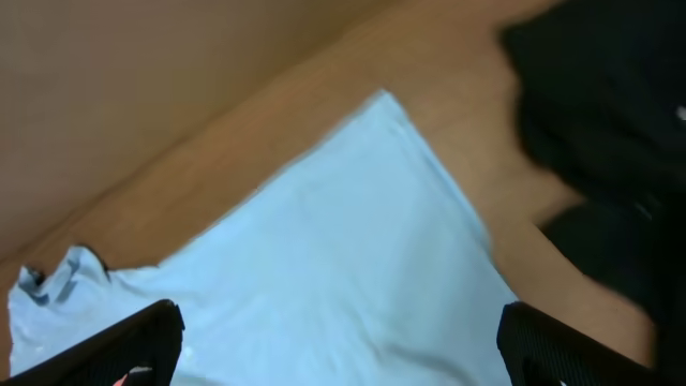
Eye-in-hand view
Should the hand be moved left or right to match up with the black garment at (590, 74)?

Right.

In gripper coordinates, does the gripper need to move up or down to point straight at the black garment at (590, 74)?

Up.

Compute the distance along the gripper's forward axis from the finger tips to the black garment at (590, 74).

12.0 in.

